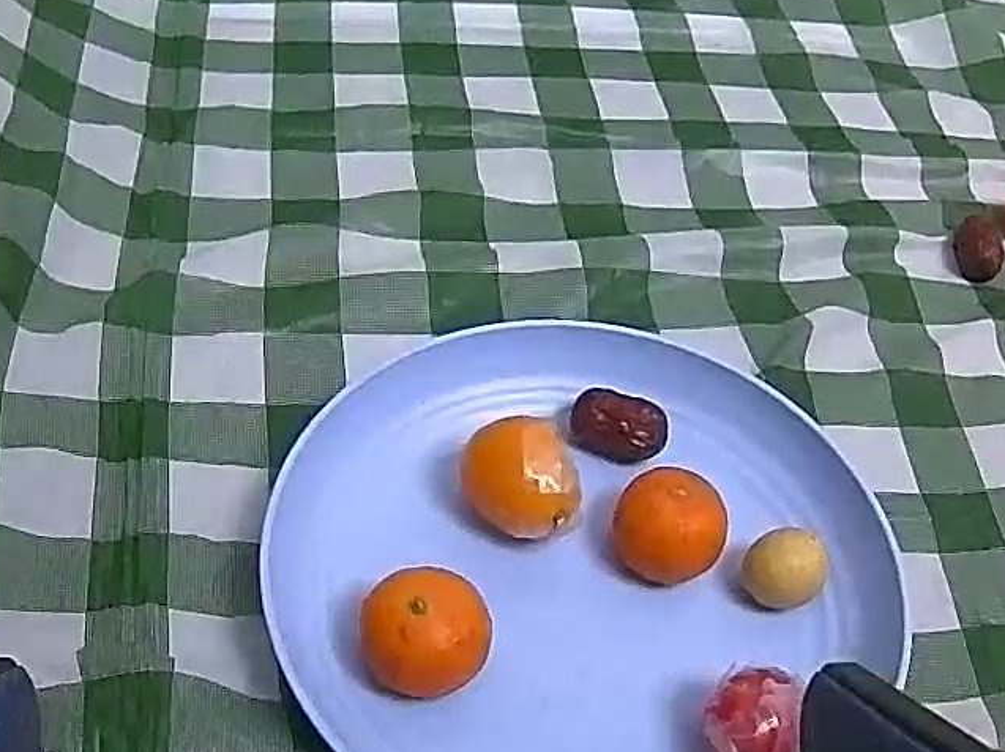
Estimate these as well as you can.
I want the one farther from the camera, the larger orange fruit at pixel 423,626 or the dark red fruit at pixel 616,426.
dark red fruit

Any idea how wide the larger orange fruit at pixel 423,626 is in cm?
3.7

Estimate the distance from the camera to the small yellow fruit at pixel 781,569. (Unit: cm)
35.2

